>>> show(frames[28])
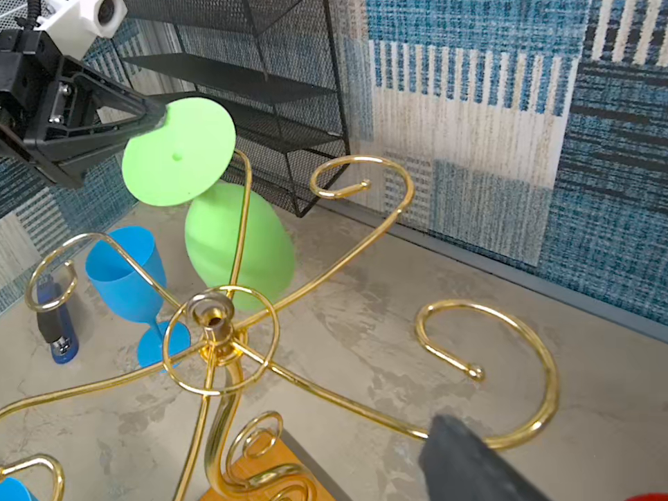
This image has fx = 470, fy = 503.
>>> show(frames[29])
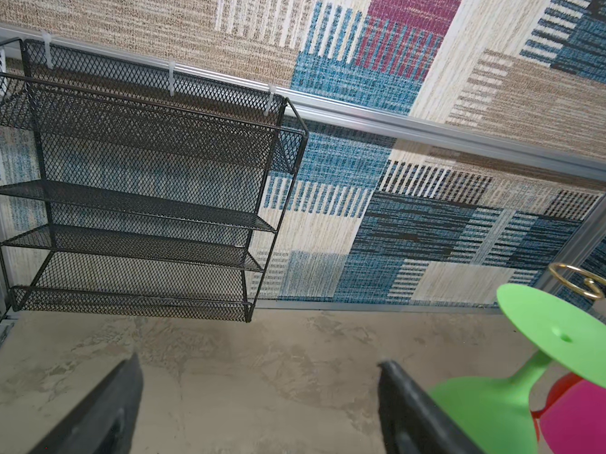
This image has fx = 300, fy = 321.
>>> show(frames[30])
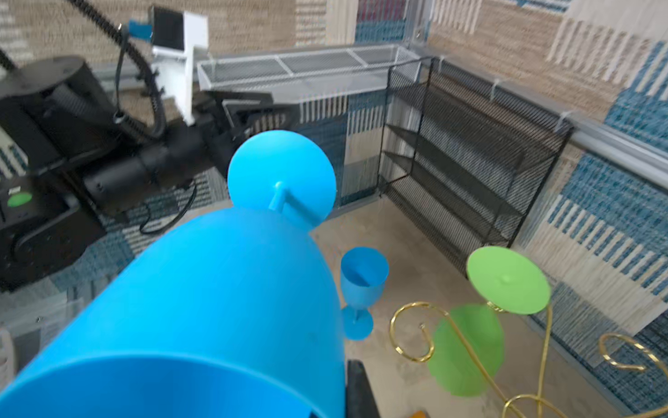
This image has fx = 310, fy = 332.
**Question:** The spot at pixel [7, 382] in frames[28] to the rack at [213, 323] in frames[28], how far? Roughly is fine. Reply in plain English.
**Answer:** Straight-line distance, the spot at pixel [7, 382] in frames[28] to the rack at [213, 323] in frames[28]: 56 cm.

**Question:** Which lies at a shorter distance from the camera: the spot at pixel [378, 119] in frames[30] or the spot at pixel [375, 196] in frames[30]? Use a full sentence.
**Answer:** Of the spot at pixel [378, 119] in frames[30] and the spot at pixel [375, 196] in frames[30], the camera is closer to the spot at pixel [378, 119] in frames[30].

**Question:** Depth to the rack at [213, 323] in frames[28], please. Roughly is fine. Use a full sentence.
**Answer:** The rack at [213, 323] in frames[28] appears at a camera distance of 22 cm.

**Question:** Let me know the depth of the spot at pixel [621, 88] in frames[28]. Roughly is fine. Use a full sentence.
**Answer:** The distance between the lens and the spot at pixel [621, 88] in frames[28] is 50 cm.

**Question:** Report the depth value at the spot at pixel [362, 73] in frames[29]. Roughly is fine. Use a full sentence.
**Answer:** The picture puts the spot at pixel [362, 73] in frames[29] at a depth of 47 cm.

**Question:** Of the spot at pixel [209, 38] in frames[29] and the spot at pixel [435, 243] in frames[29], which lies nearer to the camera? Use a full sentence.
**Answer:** Between the spot at pixel [209, 38] in frames[29] and the spot at pixel [435, 243] in frames[29], the one more in the foreground is the spot at pixel [209, 38] in frames[29].

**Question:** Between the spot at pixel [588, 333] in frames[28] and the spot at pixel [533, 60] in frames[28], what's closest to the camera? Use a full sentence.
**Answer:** From the camera's viewpoint, the closer of the spot at pixel [588, 333] in frames[28] and the spot at pixel [533, 60] in frames[28] is the spot at pixel [533, 60] in frames[28].

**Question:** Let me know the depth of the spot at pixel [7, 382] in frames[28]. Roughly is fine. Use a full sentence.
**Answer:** Measured from the camera, the spot at pixel [7, 382] in frames[28] is 58 cm away.

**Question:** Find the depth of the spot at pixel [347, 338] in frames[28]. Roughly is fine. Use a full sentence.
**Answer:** Relative to the camera, the spot at pixel [347, 338] in frames[28] sits at a depth of 61 cm.

